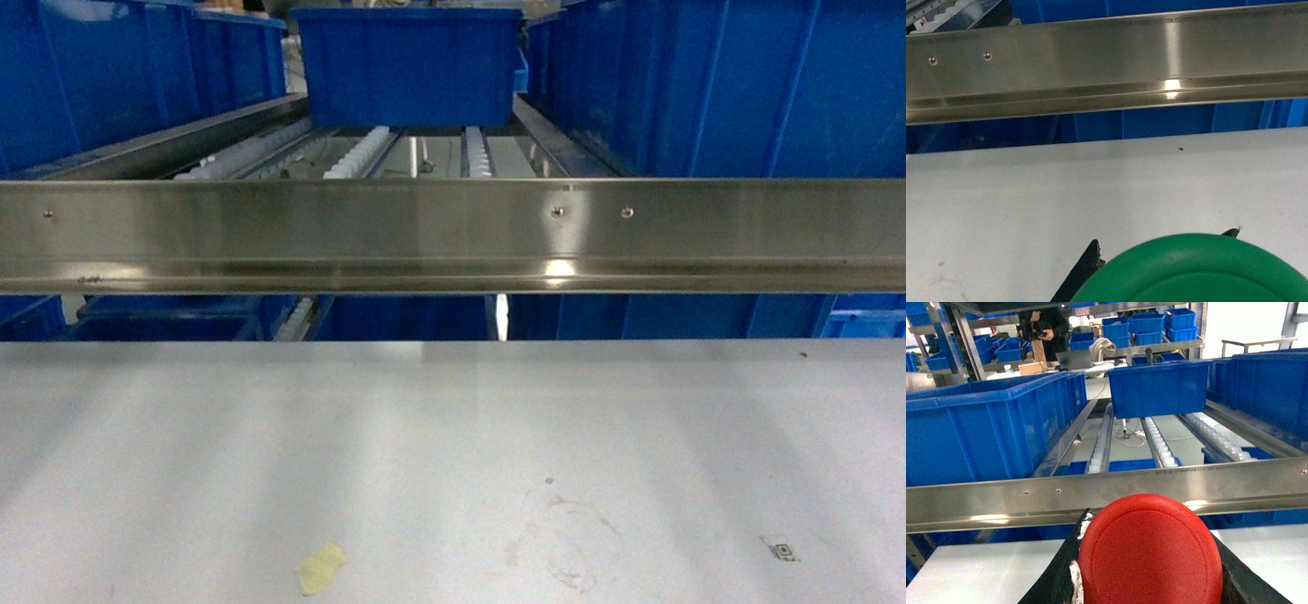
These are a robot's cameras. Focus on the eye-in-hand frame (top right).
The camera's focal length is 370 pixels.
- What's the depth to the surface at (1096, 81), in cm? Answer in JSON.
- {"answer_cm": 38.5}
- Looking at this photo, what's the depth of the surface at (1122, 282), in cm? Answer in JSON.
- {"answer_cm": 7.6}
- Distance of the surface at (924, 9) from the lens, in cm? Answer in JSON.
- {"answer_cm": 73.6}
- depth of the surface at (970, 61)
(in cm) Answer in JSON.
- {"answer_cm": 37.8}
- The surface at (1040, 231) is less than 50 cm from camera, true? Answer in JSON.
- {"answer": true}
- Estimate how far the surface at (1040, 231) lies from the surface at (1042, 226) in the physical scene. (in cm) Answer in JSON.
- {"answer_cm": 0.6}
